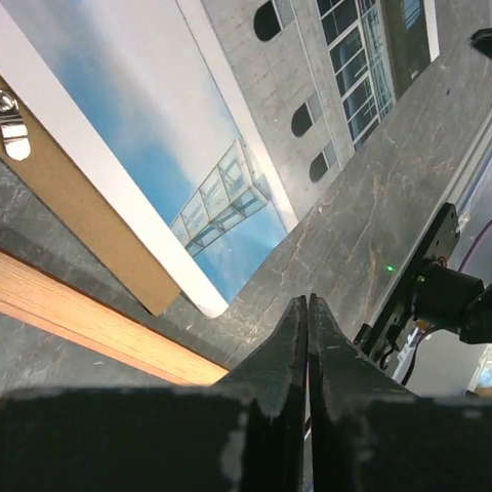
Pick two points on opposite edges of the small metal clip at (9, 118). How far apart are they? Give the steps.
True span ≈ 2.3 cm
Edge pixels: (1, 90), (21, 159)
Apparent span = √((21 − 1)² + (159 − 90)²) = 72 px
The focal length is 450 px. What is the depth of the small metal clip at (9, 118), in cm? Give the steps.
Distance from the camera = focal length × true span / apparent span = 450 × 2.3 / 72 = 14.4 cm
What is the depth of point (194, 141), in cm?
21.5
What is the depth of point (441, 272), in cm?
46.1
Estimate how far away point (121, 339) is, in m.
0.195
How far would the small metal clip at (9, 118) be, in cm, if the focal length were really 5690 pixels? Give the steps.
Distance from the camera = focal length × true span / apparent span = 5690 × 2.3 / 72 = 181.8 cm
